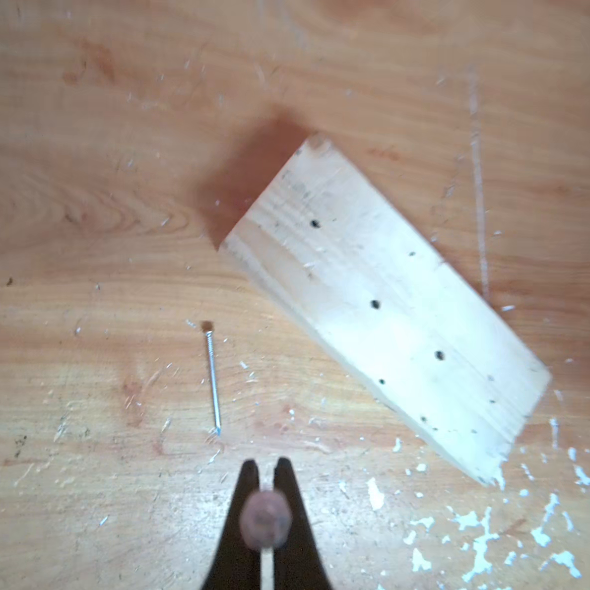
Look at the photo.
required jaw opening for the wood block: 82 millimetres
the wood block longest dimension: 201 millimetres
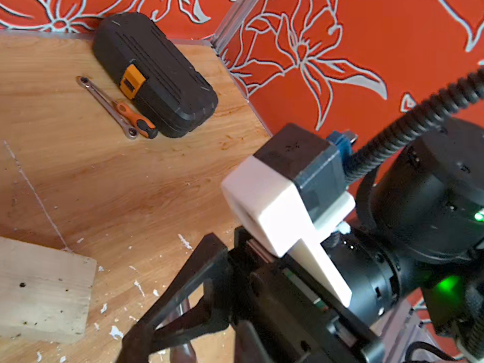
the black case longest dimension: 254 millimetres
